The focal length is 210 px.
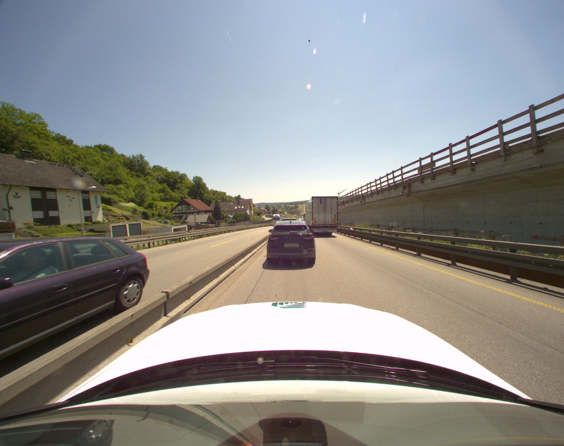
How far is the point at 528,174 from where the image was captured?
8.12 meters

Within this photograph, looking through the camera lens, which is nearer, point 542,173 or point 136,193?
point 542,173

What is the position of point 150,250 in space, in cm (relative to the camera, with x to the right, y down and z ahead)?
(-300, 62, 468)

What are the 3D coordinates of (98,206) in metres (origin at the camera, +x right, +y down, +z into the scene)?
(-33.79, -2.62, 38.03)

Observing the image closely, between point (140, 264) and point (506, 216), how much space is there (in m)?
14.4

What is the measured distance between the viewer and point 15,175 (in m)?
28.1

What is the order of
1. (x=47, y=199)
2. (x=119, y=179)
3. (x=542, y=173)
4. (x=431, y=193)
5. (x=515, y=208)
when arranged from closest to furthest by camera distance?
(x=542, y=173), (x=515, y=208), (x=431, y=193), (x=47, y=199), (x=119, y=179)

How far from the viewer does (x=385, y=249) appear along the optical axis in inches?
444

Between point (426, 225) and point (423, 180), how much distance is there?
11.8 feet

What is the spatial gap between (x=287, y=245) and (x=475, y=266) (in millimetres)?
6694

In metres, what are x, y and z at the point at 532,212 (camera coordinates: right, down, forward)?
(10.28, -0.40, 8.80)

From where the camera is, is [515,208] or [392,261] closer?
[392,261]

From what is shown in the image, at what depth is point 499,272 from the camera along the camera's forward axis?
6.53 m

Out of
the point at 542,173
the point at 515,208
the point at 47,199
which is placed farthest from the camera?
the point at 47,199

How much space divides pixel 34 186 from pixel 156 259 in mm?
39548

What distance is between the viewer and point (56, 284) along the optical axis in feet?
8.81

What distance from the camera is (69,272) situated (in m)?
2.92

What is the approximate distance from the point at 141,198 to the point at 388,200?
73.9 metres

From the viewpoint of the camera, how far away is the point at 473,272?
6219 mm

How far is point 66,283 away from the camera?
2753 mm

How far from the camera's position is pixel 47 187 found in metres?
29.7

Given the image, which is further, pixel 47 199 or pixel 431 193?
pixel 47 199

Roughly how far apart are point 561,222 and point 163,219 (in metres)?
66.9
